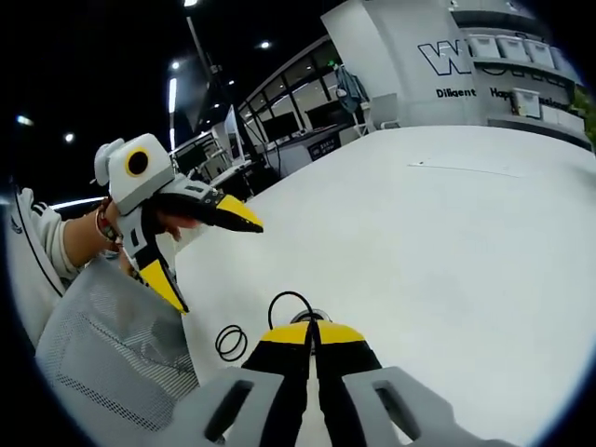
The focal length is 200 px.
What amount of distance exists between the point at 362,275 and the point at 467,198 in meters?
0.221

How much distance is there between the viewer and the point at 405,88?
64.74 inches

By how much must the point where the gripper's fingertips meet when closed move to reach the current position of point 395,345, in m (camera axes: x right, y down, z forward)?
(0.071, 0.035, 0.006)

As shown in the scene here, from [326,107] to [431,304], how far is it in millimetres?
3378

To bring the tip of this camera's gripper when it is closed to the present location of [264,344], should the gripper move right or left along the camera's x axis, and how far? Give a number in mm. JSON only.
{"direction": "left", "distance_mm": 22}

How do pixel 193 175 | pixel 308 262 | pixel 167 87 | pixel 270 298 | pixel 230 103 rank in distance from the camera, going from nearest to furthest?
1. pixel 270 298
2. pixel 308 262
3. pixel 230 103
4. pixel 167 87
5. pixel 193 175

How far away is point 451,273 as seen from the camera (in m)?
0.160

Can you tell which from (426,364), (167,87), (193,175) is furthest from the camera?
(193,175)

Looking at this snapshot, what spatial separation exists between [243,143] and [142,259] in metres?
0.700

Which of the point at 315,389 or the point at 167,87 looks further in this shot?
the point at 167,87

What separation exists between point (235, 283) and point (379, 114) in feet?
7.977

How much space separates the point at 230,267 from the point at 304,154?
201.6 centimetres

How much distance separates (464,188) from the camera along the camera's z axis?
0.260 meters

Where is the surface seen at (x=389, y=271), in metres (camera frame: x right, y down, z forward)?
(0.093, 0.047, 0.202)

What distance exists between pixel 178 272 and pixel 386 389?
1.680 ft

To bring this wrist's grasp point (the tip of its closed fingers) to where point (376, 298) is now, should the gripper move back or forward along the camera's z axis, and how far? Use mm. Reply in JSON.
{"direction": "forward", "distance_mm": 56}

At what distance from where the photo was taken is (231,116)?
2.228ft

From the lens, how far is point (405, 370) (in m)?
0.109

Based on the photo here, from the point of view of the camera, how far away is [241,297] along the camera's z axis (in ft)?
0.851

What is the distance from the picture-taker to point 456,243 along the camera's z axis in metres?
0.185

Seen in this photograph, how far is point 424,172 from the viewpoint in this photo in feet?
1.197

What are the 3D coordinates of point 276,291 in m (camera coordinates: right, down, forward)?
(-0.038, 0.081, 0.246)

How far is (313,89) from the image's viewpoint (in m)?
3.137

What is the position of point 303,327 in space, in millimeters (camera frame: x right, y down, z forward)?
(-1, 51, 93)

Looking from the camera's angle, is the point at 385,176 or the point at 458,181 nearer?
the point at 458,181

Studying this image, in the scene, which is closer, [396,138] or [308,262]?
[308,262]

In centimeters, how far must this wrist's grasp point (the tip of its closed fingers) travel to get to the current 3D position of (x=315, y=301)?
8.6
